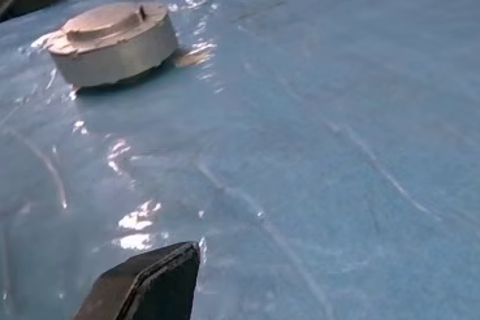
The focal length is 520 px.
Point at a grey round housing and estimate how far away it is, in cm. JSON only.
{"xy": [115, 42], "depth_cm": 36.3}
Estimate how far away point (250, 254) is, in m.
0.209
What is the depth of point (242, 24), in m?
0.439
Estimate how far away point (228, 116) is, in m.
0.310
